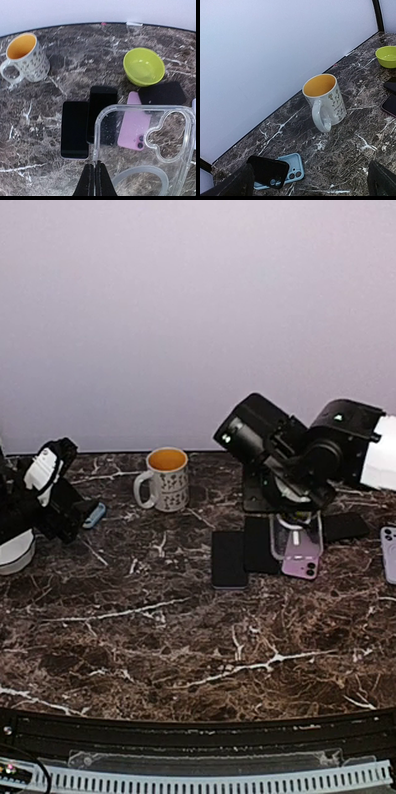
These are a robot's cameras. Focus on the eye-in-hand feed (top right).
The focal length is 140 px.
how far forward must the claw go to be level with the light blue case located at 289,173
14.9 cm
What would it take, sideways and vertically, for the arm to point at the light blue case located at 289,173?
left 5.0 cm, then down 21.3 cm
